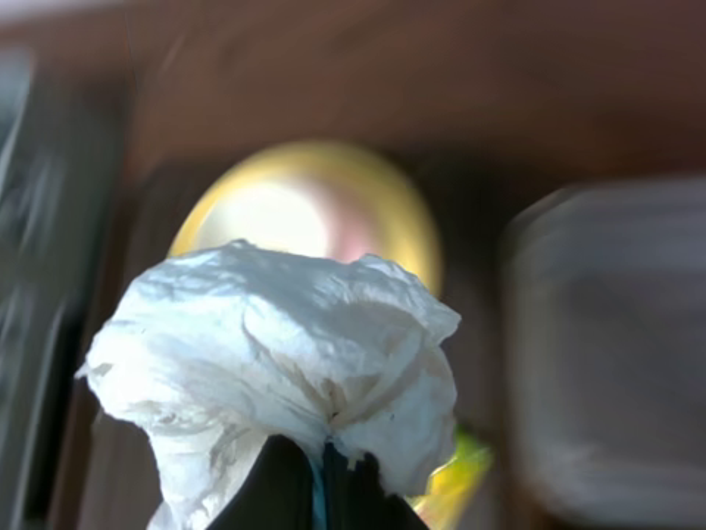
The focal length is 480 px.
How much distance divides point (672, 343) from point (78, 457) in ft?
1.285

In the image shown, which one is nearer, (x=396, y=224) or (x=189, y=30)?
(x=396, y=224)

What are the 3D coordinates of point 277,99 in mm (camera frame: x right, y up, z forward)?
(-62, 135, 384)

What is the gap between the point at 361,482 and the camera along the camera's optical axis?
6.6 cm

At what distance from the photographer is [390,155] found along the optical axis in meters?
0.352

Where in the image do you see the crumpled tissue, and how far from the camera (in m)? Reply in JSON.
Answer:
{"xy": [284, 354], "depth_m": 0.090}

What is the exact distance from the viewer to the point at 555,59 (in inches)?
13.87

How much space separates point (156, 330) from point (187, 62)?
1.269ft

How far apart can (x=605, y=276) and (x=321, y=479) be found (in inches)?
11.30

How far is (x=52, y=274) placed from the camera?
1.052 feet

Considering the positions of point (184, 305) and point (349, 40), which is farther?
point (349, 40)

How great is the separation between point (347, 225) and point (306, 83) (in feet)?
0.523

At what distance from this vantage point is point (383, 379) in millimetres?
93

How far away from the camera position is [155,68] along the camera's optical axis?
0.419 metres

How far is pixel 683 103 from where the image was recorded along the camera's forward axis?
0.329 m

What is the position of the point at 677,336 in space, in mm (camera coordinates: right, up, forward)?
(185, -41, 290)

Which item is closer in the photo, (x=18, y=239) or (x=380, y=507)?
(x=380, y=507)

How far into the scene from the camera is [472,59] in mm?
363
